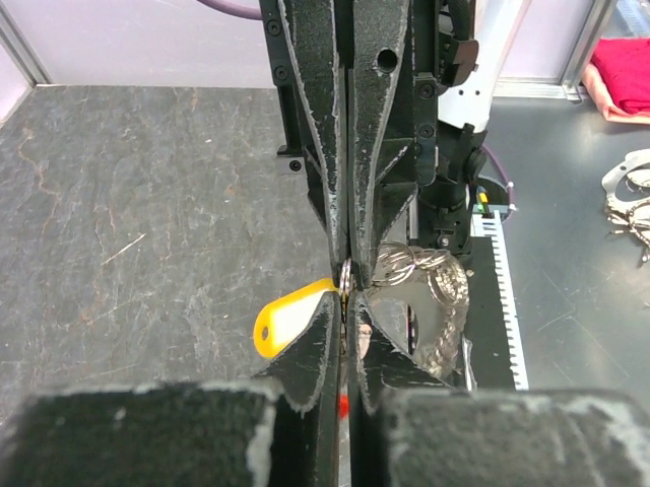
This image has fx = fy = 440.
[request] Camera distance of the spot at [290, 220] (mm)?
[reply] 632
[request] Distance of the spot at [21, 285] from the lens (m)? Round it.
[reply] 0.59
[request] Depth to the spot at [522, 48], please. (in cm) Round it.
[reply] 75
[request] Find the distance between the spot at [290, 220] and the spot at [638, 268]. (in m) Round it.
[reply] 0.47
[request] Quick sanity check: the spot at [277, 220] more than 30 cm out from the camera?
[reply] yes
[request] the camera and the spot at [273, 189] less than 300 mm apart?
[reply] no
